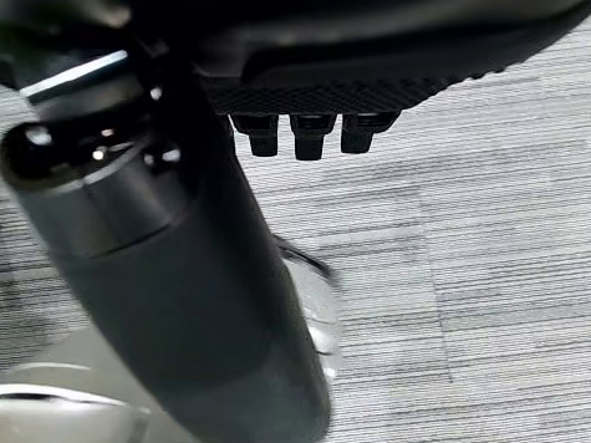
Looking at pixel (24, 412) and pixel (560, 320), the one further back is pixel (560, 320).
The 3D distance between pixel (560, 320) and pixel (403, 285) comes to 250 millimetres.
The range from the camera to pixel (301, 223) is 645 millimetres.
